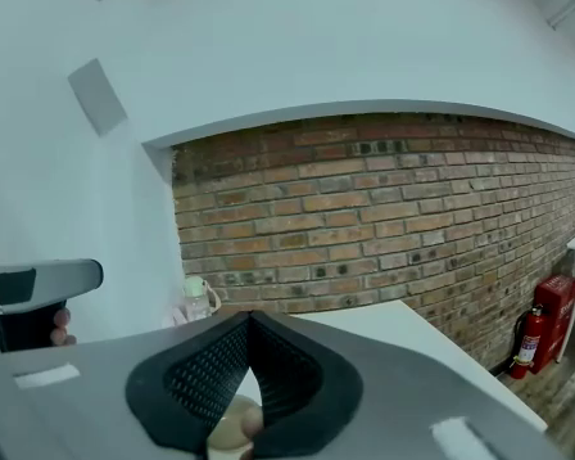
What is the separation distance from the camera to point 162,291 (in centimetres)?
55.2

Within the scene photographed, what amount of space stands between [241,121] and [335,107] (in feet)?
0.938

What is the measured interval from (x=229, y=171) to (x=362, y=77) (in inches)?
20.94

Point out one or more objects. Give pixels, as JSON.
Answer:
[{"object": "bowl", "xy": [226, 431]}]

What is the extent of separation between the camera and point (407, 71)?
1.576ft

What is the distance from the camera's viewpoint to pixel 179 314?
1.840 ft

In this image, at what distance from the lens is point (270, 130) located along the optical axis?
0.632 m

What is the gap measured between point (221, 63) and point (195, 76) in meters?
0.093

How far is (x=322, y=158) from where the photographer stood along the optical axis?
2.118 feet

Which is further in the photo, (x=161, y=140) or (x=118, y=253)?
(x=161, y=140)

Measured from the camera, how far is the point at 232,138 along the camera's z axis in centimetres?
63.1

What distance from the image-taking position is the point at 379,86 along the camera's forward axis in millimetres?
483

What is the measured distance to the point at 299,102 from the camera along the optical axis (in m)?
0.482

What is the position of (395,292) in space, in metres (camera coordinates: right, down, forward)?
(0.409, 0.232, 0.686)

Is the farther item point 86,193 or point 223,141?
point 223,141

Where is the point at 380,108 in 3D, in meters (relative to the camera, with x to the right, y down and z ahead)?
(0.315, -0.383, 0.546)

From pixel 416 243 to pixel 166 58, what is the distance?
112.9 cm
